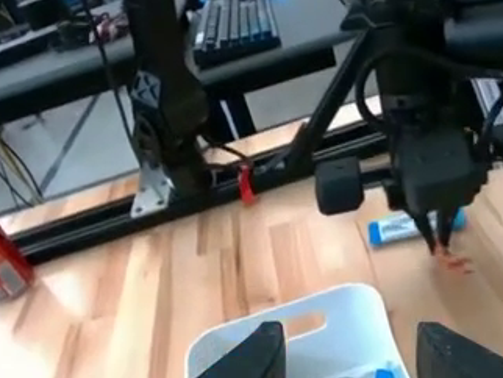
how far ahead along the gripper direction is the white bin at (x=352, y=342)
23.2cm along the approach axis.
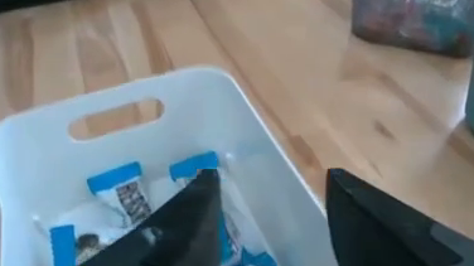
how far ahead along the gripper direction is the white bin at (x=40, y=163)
11.6cm along the approach axis.
